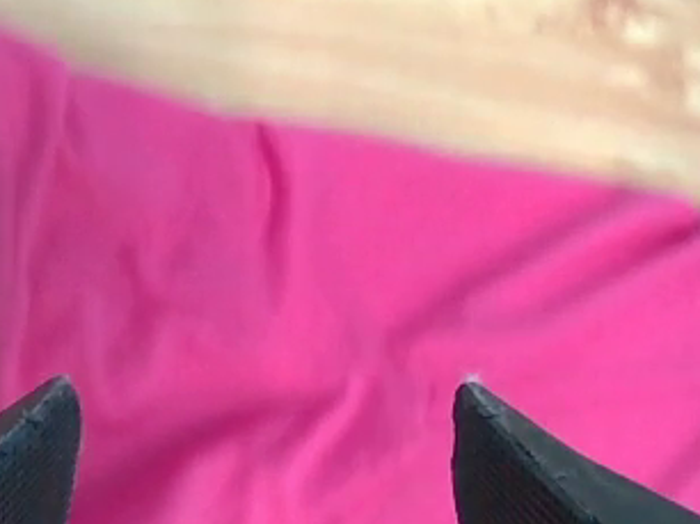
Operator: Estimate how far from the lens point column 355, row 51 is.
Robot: 0.400 m.
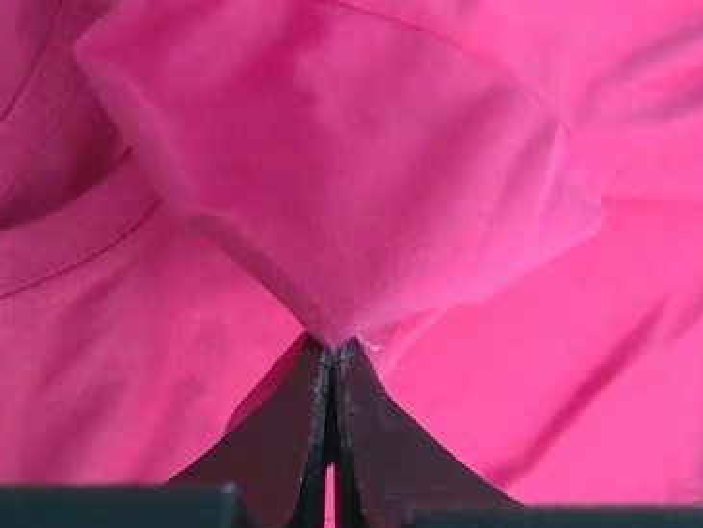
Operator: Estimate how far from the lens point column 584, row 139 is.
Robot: 0.322 m.
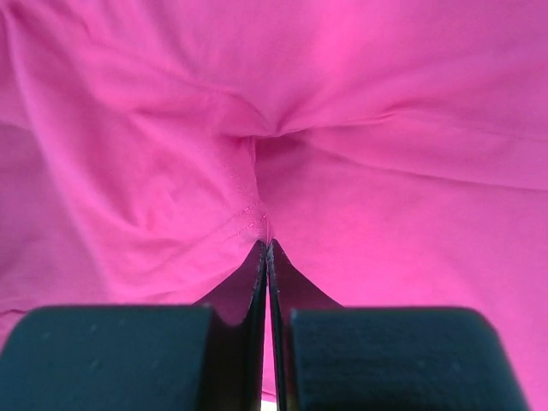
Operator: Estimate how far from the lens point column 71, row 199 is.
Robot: 0.212 m.
